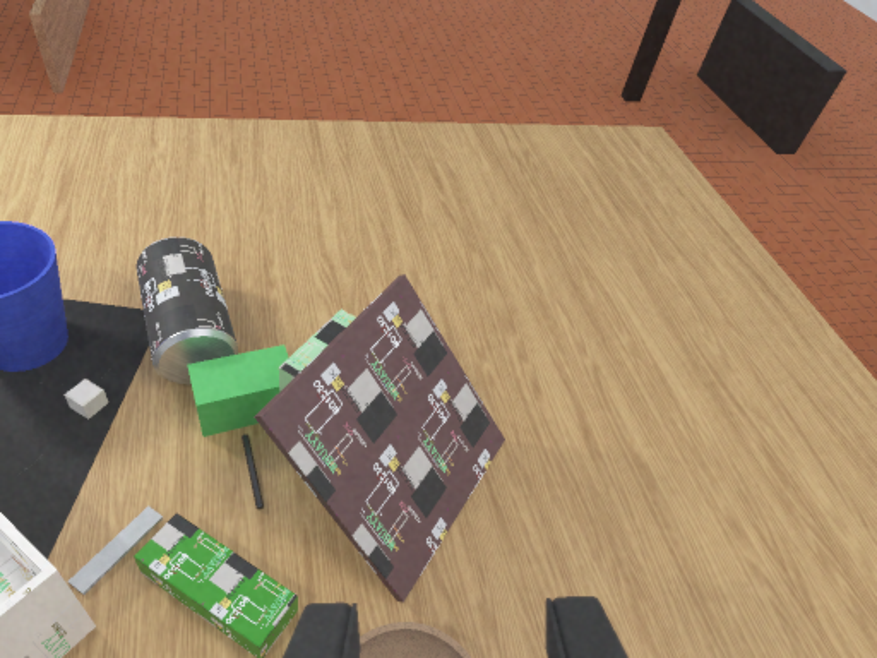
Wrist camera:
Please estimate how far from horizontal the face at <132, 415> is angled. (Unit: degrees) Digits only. 0
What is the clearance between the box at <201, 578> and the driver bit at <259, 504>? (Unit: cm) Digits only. 4.1
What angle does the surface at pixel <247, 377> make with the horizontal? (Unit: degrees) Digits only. 0
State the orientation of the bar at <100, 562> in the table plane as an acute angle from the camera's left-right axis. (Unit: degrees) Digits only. 59
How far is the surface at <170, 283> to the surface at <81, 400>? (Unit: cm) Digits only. 11.2
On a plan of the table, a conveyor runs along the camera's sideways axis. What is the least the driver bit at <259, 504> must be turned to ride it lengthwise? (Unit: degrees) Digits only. 69
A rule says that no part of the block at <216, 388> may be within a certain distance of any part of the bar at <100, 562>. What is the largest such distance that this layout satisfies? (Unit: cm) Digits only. 6.7
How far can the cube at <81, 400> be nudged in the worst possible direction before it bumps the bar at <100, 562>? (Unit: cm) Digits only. 9.6
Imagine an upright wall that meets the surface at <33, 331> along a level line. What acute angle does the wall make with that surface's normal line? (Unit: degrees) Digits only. 82
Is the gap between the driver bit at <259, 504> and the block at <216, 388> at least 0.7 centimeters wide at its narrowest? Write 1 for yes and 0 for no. 1
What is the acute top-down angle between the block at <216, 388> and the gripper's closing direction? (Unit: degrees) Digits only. 22
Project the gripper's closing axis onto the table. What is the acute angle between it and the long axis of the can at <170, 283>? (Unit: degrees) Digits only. 68
